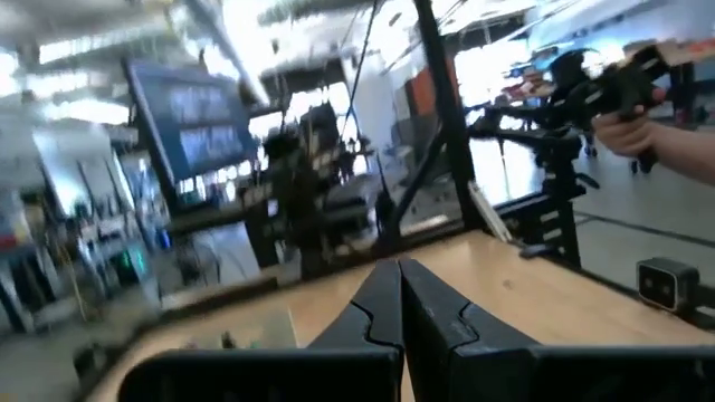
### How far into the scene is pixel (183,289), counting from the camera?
Around 316 cm

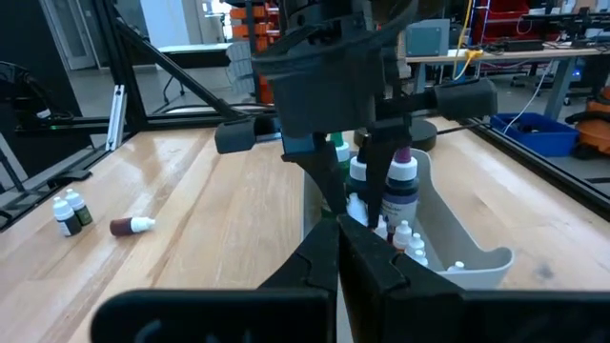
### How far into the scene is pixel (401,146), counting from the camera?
Around 21 cm

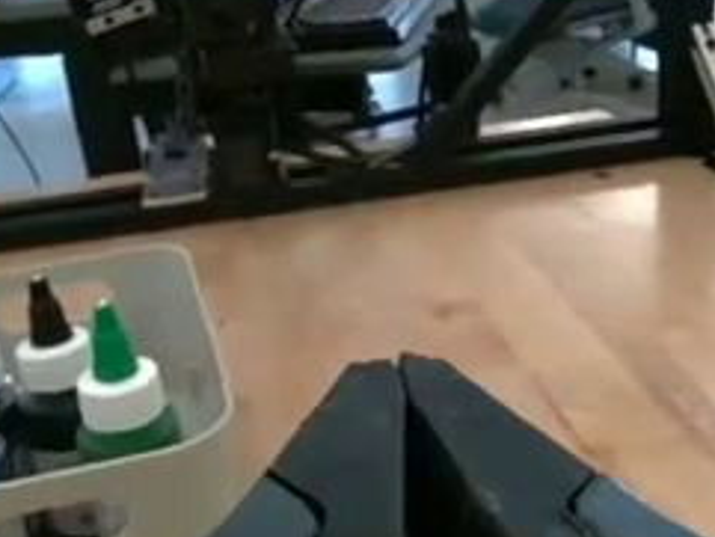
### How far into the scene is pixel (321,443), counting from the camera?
Around 8 cm

